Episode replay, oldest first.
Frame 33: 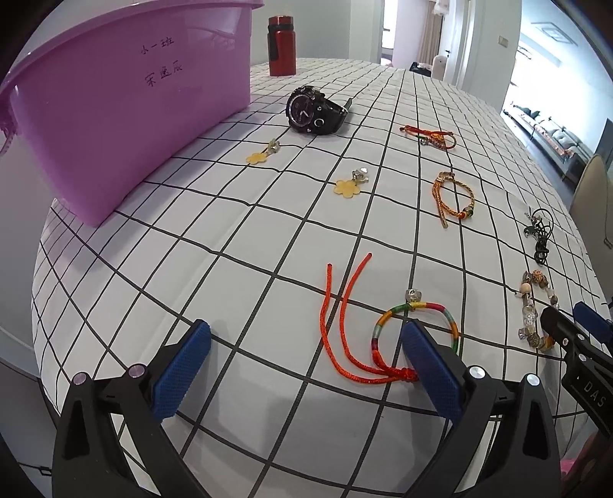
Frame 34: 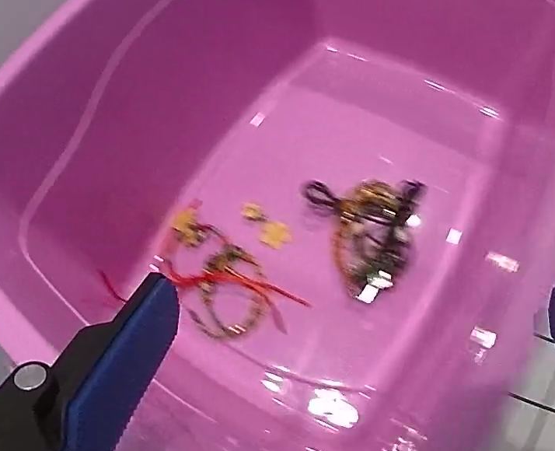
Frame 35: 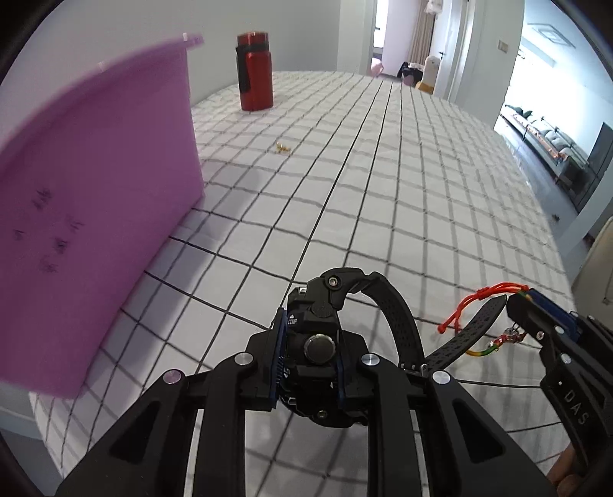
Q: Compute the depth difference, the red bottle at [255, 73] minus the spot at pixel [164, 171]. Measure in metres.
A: 0.182 meters
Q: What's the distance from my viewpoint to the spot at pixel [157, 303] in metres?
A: 0.180 meters
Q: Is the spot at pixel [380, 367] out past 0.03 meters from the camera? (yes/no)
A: Yes
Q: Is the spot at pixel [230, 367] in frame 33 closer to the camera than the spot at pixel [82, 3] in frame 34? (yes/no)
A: Yes
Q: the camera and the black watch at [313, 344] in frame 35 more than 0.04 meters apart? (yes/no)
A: Yes
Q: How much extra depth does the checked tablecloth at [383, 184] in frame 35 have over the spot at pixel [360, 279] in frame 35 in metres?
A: 0.167 meters
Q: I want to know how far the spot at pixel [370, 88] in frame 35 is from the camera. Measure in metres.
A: 0.592 meters
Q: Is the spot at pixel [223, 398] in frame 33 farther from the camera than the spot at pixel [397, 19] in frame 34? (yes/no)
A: No
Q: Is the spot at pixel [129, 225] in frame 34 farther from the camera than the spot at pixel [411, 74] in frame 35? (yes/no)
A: No
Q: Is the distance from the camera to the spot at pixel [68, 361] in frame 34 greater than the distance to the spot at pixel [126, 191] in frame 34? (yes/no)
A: No
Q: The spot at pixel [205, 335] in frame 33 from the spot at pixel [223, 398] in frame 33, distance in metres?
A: 0.033 meters
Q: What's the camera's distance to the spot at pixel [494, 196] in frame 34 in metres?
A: 0.305 meters
